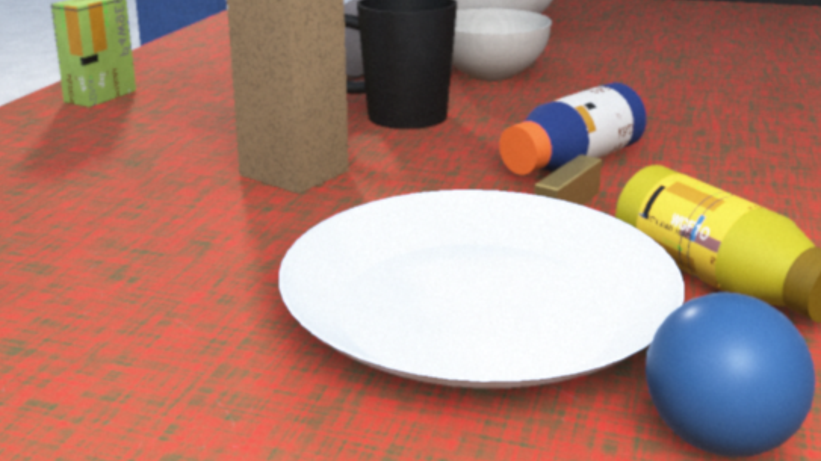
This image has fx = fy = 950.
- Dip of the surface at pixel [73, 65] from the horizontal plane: 90 deg
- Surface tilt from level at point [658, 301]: 38 deg
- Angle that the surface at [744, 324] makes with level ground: 22 deg
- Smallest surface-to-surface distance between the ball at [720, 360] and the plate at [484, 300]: 0.6 cm
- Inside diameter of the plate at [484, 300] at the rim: 17.5 cm
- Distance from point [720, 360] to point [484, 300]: 14.0 cm
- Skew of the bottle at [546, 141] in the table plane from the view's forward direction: 48 deg
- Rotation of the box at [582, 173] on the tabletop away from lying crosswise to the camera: 55 deg
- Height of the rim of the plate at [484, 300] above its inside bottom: 1.9 cm
